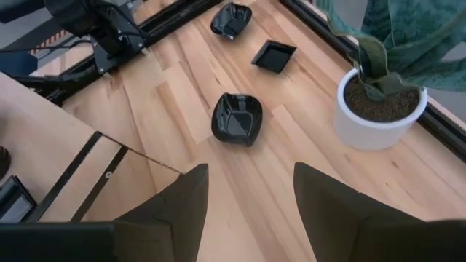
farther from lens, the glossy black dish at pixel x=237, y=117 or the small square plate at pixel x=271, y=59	The small square plate
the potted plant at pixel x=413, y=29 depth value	0.217 meters
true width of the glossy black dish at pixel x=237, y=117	0.078 meters
